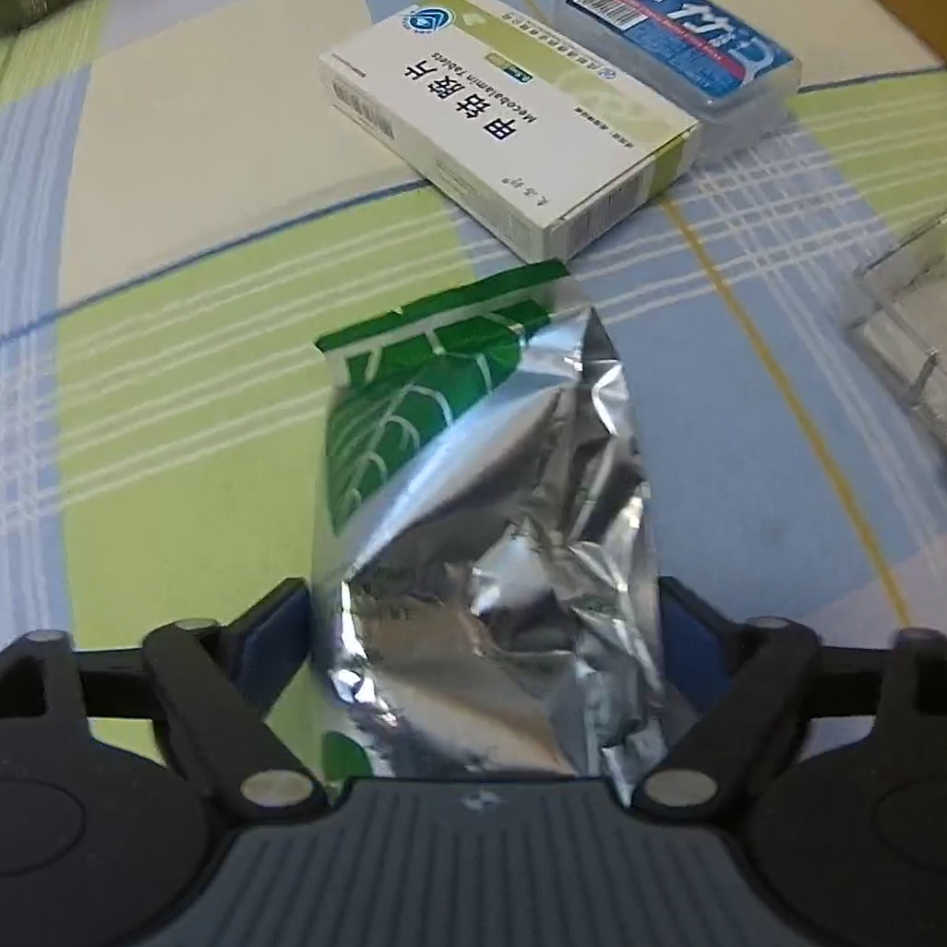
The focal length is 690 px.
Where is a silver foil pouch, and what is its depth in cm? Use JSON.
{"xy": [485, 575], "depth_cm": 12.7}
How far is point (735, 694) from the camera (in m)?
0.077
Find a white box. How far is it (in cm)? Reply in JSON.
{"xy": [527, 129], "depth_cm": 20.0}
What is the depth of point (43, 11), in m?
0.308
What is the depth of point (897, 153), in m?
0.222
